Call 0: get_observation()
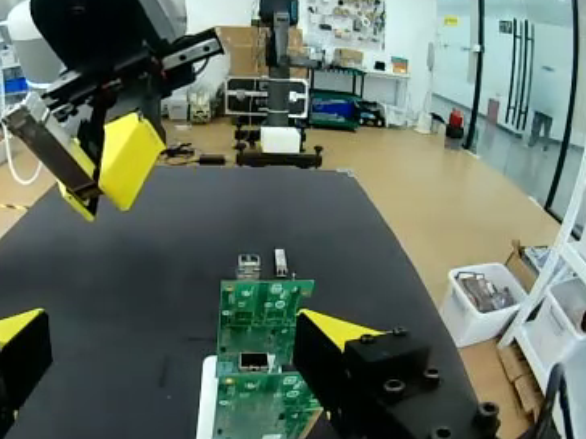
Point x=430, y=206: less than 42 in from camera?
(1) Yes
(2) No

(2)

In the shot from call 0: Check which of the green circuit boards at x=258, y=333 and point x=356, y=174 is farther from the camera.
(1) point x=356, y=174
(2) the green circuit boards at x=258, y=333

(1)

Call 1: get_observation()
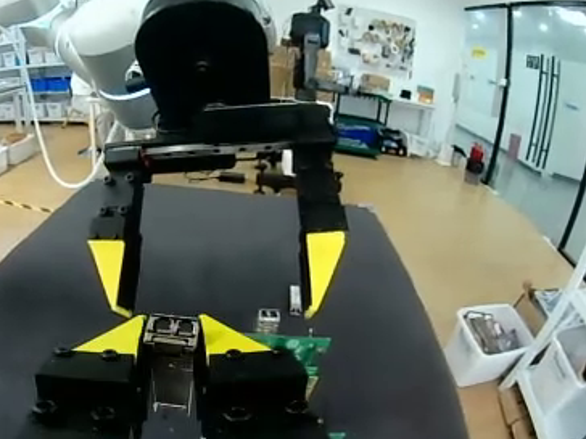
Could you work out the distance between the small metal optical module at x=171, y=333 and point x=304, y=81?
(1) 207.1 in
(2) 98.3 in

(2)

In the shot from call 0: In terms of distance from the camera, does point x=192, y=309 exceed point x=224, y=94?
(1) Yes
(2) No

(2)

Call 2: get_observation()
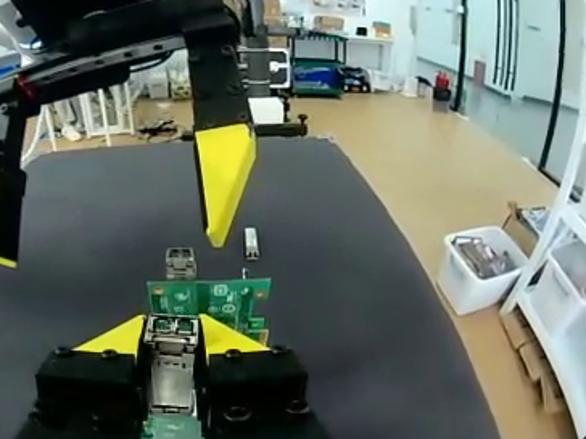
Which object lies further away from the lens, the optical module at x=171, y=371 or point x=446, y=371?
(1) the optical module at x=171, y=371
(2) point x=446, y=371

(2)

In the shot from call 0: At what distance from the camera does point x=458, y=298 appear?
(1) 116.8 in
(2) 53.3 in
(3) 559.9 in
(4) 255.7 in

(2)

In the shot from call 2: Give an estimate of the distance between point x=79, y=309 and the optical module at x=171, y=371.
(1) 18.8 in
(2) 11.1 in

(2)

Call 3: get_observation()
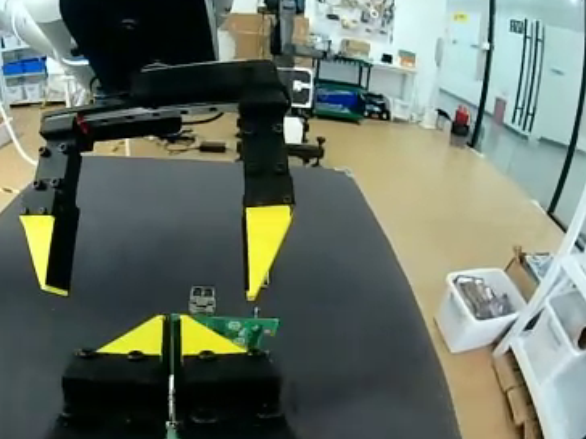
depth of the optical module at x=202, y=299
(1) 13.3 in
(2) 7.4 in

(2)

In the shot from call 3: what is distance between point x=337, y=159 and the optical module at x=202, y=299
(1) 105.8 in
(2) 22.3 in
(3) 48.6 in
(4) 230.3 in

(1)

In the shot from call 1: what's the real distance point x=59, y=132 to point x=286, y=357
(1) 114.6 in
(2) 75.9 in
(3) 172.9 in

(3)

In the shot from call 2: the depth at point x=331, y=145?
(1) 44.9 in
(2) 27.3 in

(2)

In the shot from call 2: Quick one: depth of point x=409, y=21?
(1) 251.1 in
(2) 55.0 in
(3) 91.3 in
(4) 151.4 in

(4)

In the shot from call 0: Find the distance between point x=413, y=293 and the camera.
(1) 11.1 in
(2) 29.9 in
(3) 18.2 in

(3)

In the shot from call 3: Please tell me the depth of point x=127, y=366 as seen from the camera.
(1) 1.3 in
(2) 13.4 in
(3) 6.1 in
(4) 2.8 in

(4)

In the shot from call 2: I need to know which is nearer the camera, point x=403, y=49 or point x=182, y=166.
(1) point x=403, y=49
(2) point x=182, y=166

(2)

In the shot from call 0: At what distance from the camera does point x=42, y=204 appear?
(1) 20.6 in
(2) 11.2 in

(1)

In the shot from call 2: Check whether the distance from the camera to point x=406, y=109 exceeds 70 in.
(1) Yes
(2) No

(1)

